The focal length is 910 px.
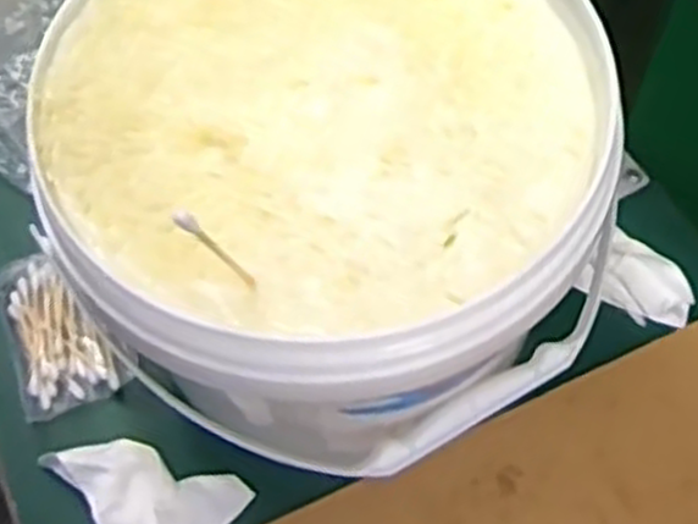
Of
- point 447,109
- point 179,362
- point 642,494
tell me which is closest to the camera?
point 179,362

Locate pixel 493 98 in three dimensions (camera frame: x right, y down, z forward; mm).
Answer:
(60, -68, 373)

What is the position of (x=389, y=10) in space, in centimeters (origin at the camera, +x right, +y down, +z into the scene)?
(1.8, -11.1, 39.2)

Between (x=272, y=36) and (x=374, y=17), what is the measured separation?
4.5cm

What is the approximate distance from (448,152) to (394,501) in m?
0.19

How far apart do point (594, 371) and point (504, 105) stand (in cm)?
17.8

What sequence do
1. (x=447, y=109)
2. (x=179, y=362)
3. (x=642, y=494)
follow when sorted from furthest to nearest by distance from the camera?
(x=642, y=494) > (x=447, y=109) > (x=179, y=362)

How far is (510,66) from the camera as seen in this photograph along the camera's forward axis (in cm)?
37.7

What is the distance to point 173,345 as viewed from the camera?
0.32 metres

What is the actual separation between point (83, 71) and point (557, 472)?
0.29 m

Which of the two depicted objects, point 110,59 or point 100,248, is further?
point 110,59

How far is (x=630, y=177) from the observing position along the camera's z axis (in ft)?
1.78

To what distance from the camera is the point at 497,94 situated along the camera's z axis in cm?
37.4

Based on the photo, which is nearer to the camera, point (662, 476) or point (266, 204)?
point (266, 204)

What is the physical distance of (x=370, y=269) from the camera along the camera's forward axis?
33.3 centimetres

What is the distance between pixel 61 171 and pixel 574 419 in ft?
0.92

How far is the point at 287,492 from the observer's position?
1.527 feet

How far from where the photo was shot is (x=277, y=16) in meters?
0.39

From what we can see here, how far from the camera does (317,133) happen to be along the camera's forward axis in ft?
1.16

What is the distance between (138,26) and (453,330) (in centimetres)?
18.9

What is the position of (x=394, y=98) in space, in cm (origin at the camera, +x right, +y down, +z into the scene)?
(1.8, -6.5, 36.0)

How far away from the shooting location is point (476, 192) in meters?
0.35
